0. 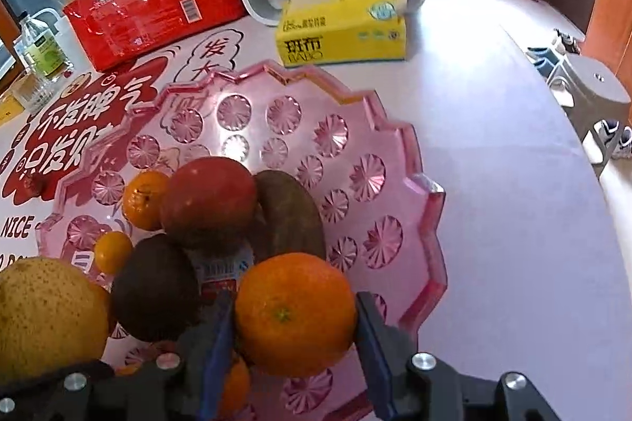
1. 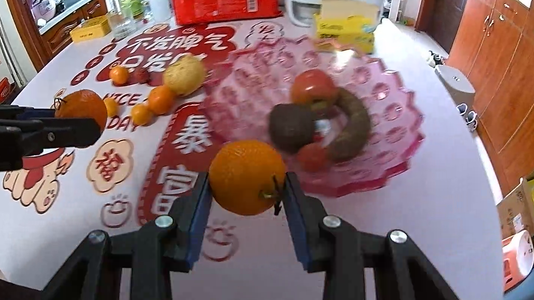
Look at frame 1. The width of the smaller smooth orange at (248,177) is 3.3 centimeters.
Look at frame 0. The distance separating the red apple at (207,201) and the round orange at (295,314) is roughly 10.5 centimeters.
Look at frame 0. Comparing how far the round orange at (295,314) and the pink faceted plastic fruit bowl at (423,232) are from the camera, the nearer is the round orange.
